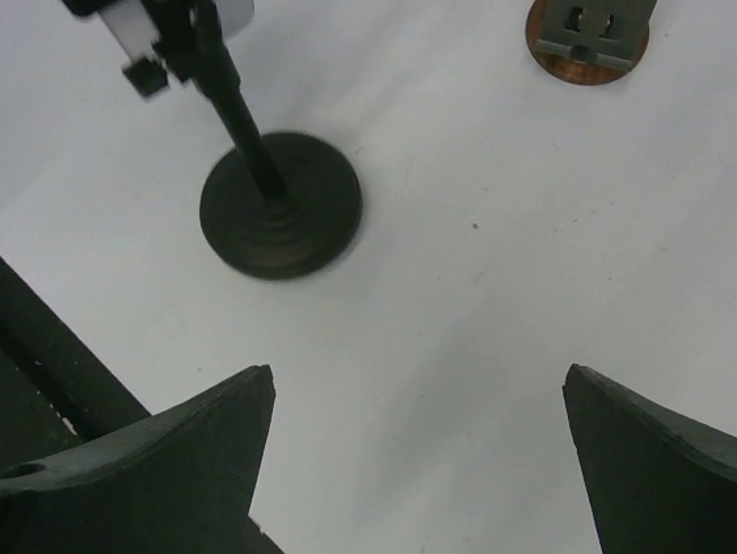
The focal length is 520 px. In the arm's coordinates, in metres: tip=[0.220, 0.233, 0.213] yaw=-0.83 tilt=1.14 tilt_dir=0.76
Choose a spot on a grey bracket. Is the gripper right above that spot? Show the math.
Grey bracket: at (601, 32)
Spot straight below the gripper: (434, 418)
Error right in the picture ≈ 0.119 m
Error up in the picture ≈ 0.254 m
Picture right, in the arm's axes = (cos(yaw), sin(yaw)) = (cos(-0.83), sin(-0.83)) = (0.675, -0.738)
Picture up, in the arm's axes = (-sin(yaw), cos(yaw)) = (0.738, 0.675)
Move = error right × picture right + error up × picture up = 0.119 × (0.675, -0.738) + 0.254 × (0.738, 0.675) = (0.268, 0.084) m
Goal = tip + move = (0.220, 0.233) + (0.268, 0.084) = (0.488, 0.317) m
Distance to move = √(0.268² + 0.084²) = 0.281 m
Lined up (within 0.02 m)? 0.281 ≥ 0.02, so no
